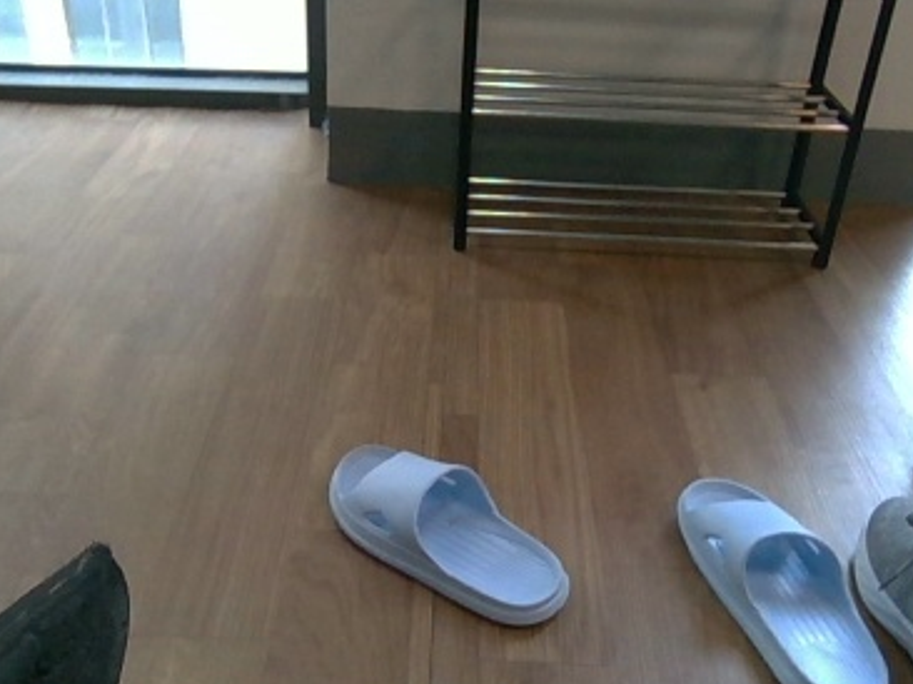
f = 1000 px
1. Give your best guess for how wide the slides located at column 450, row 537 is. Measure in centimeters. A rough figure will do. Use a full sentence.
Edge to edge, the slides located at column 450, row 537 spans 10 centimeters.
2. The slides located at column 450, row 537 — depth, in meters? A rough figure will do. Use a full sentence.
Relative to the camera, the slides located at column 450, row 537 sits at a depth of 0.82 meters.
